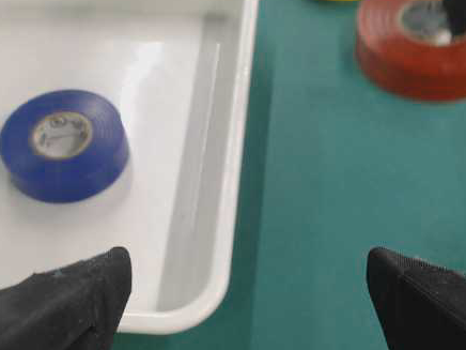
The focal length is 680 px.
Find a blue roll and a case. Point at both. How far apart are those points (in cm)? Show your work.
Blue roll: at (64, 145), depth ≈ 41.9 cm
Case: at (198, 198), depth ≈ 40.9 cm
Offset across the image ≈ 9.0 cm
Depth offset = 41.9 - 40.9 = 1.0 cm
Total distance = √(offset across the image² + depth offset²) = √(9.0² + 1.0²) = 9.1 cm
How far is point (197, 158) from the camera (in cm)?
42.5
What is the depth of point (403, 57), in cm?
43.8
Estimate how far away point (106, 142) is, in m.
0.41
